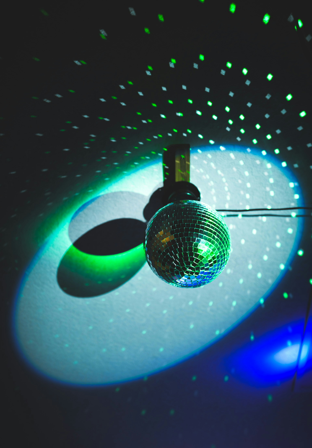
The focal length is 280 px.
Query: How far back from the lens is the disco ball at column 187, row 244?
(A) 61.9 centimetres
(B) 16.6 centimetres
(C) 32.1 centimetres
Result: A
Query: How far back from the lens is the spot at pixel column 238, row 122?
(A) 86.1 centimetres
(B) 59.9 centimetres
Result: A
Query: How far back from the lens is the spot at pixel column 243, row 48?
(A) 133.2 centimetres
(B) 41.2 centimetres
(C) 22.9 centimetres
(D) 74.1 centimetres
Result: D
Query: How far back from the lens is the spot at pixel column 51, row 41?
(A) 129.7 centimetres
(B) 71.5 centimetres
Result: B
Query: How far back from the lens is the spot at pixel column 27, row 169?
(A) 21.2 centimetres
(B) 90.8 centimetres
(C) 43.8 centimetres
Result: B
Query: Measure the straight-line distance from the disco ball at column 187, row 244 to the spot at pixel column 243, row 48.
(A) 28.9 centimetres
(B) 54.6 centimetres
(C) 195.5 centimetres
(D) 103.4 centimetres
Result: B
